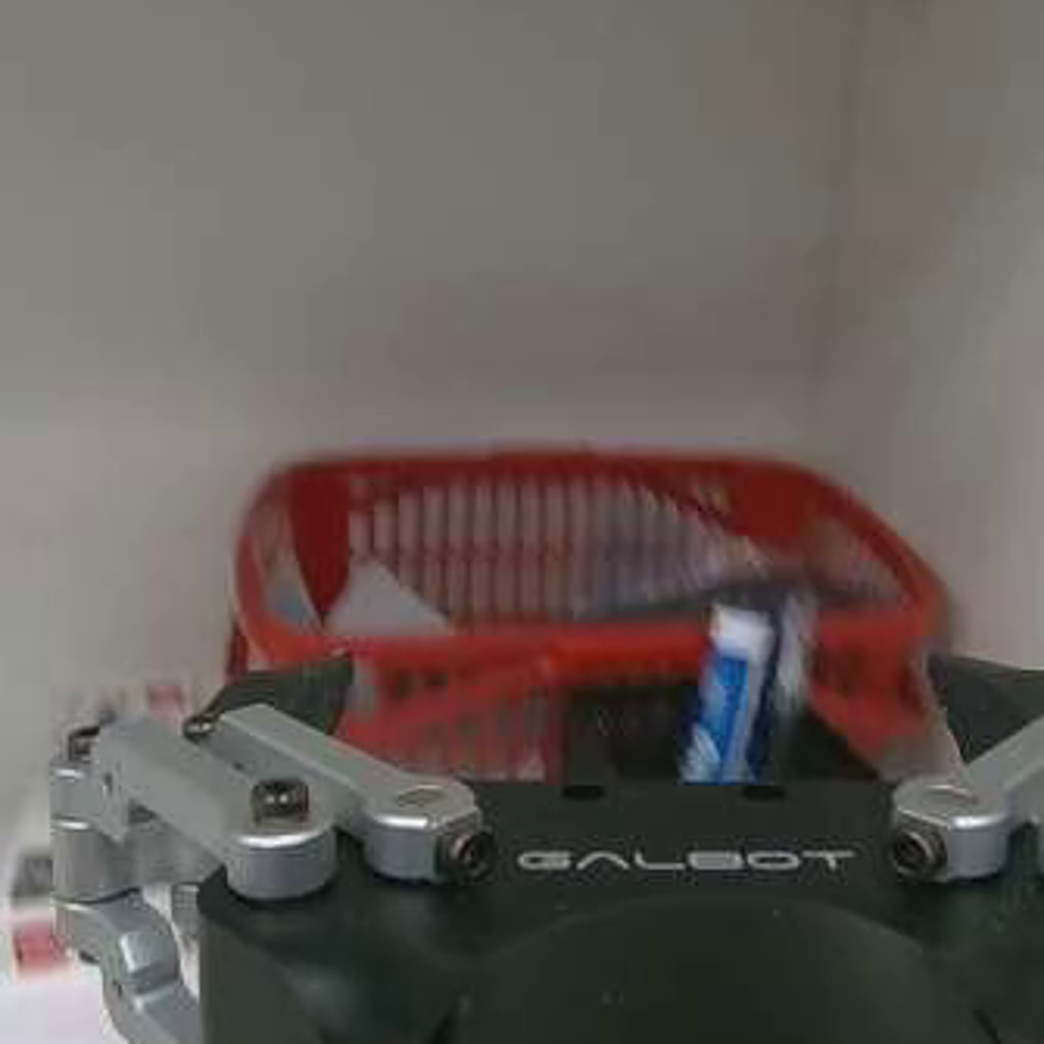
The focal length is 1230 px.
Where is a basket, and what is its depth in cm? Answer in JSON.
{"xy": [546, 550], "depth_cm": 56.0}
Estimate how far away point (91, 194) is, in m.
0.494
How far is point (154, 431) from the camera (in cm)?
52.5
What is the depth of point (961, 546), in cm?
43.7
